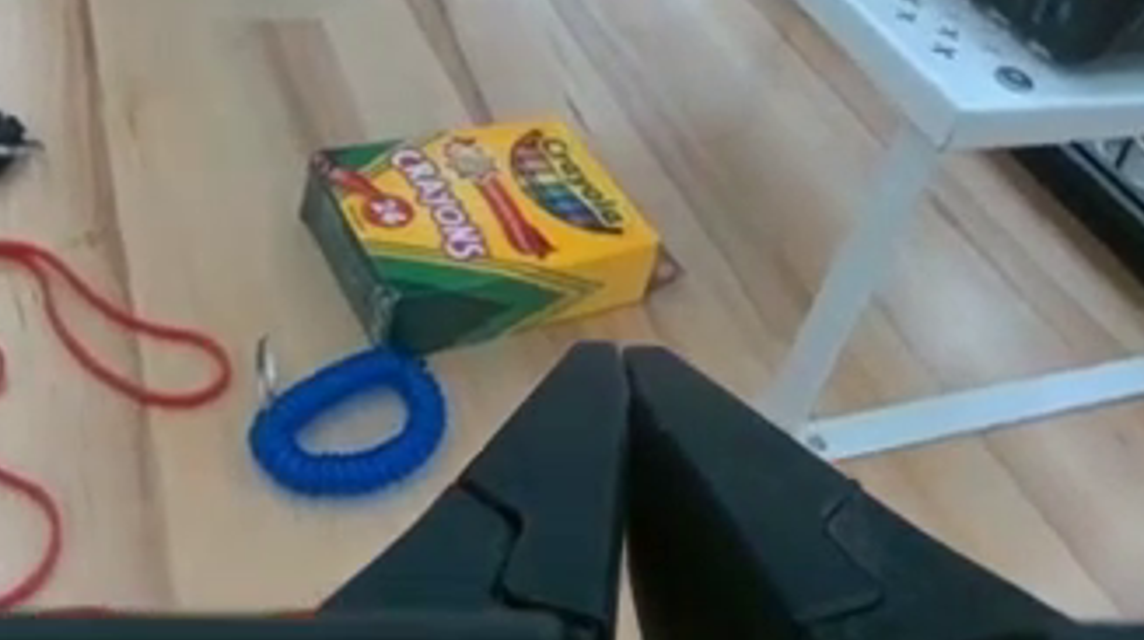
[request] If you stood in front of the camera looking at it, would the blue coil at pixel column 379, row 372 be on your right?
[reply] yes
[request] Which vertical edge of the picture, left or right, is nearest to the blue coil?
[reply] left
